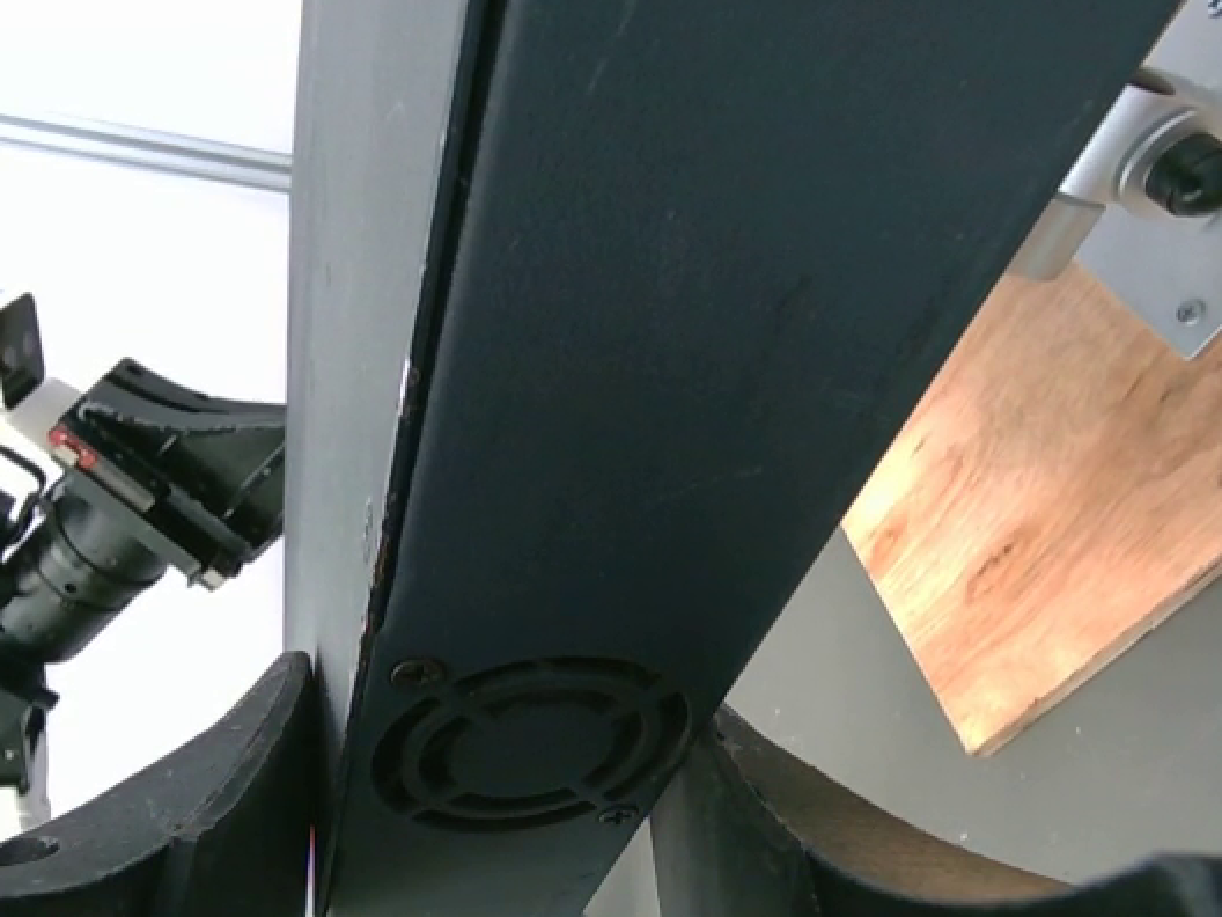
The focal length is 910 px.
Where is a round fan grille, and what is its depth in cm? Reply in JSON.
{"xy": [531, 744], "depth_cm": 10.3}
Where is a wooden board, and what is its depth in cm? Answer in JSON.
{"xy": [1070, 482], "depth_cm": 35.5}
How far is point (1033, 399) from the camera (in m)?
0.373
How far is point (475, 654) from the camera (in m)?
0.088
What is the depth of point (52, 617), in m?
0.427
